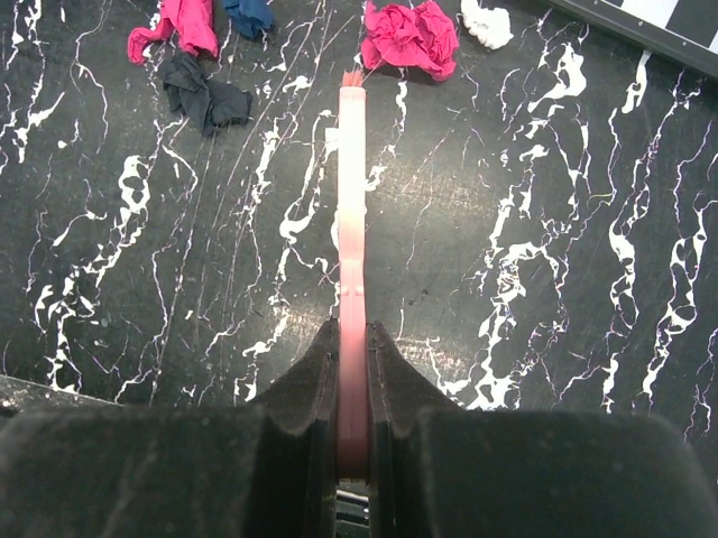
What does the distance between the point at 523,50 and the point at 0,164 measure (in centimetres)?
41.4

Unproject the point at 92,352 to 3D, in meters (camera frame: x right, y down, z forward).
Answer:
(-0.219, 0.065, 0.357)

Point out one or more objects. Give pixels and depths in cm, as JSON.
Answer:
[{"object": "pink brush", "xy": [351, 202], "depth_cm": 13.7}, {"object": "magenta wad", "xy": [410, 35], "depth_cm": 30.1}, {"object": "dark scrap", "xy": [208, 96], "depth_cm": 33.3}, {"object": "white wad", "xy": [485, 20], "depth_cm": 31.9}]

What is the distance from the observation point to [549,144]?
341mm

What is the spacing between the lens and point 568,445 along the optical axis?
33mm

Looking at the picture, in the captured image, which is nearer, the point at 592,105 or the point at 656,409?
the point at 592,105

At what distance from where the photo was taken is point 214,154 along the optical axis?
0.34 meters

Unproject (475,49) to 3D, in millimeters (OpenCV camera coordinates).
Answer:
(88, -170, 332)

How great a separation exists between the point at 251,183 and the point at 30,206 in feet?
0.58

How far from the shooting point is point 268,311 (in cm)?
35.4

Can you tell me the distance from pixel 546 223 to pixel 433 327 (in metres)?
0.12

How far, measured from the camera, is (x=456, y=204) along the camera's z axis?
1.133 feet

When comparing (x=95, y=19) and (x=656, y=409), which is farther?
(x=656, y=409)

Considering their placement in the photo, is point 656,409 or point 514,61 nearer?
point 514,61

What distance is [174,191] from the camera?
343mm

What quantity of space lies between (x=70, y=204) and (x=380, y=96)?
258mm

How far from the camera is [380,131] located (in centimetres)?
33.9

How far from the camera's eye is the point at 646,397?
0.36 m
